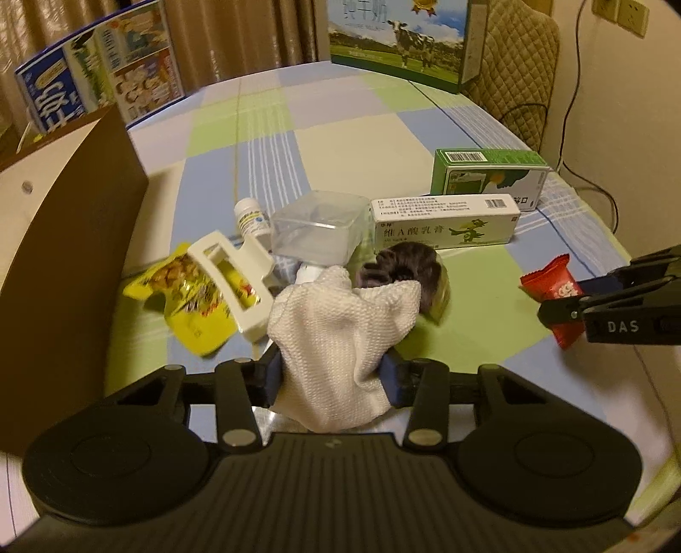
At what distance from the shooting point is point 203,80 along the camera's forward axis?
117.2 cm

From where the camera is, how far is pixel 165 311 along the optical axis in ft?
0.676

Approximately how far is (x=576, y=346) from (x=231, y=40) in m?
1.577

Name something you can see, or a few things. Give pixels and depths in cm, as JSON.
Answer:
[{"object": "white cloth", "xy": [341, 340], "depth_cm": 13.1}, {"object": "red candy wrapper", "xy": [554, 285], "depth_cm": 19.5}, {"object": "small white bottle", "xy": [252, 218], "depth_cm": 25.0}, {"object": "green carton", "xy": [488, 176], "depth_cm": 24.7}, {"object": "brown box wall", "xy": [64, 238], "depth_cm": 16.3}, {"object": "yellow snack packet", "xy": [188, 302], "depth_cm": 21.7}]

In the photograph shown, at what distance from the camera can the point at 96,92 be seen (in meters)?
0.338

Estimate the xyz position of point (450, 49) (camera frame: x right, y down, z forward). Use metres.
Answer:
(0.175, -0.353, 0.379)

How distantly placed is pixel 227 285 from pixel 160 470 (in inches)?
6.58

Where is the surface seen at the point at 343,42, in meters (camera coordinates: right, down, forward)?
(0.007, -0.444, 0.482)

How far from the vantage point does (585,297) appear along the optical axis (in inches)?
6.12

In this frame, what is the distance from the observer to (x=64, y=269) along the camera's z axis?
161 mm

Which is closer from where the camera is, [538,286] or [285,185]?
[538,286]

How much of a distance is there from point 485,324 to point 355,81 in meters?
0.456

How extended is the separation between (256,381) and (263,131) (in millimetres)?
365

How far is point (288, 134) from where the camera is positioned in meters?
0.368

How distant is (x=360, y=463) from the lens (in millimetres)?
54

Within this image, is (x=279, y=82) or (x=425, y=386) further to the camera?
(x=279, y=82)

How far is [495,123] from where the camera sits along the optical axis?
386mm

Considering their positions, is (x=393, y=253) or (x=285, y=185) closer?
(x=393, y=253)
